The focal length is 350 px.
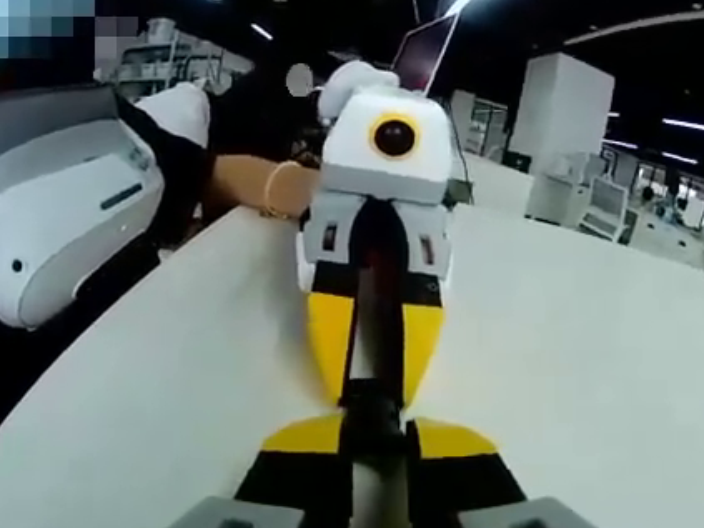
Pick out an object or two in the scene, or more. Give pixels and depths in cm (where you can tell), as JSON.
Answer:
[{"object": "white headset", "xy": [37, 204]}, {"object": "junction", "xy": [370, 412], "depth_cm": 12.9}]

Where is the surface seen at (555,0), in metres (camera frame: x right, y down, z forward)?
(2.105, -2.902, 2.516)

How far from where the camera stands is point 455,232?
437 mm

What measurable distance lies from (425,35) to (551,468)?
96.3cm

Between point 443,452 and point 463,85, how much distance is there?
6.03m

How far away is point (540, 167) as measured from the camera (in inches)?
155.70

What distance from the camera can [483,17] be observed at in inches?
145.09

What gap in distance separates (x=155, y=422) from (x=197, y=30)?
6.01 metres

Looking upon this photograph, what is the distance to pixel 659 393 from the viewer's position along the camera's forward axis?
16.5 cm

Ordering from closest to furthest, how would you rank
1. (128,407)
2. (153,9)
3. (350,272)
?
(128,407), (350,272), (153,9)

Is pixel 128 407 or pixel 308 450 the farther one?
pixel 128 407

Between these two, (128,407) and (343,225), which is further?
(343,225)

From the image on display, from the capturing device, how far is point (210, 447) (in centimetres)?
11.6

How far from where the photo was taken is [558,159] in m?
3.87

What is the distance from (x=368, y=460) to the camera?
0.12 m

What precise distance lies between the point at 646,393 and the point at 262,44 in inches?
238.33

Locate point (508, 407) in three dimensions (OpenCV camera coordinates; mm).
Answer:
(81, 76, 160)

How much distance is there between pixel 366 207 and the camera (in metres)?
0.22
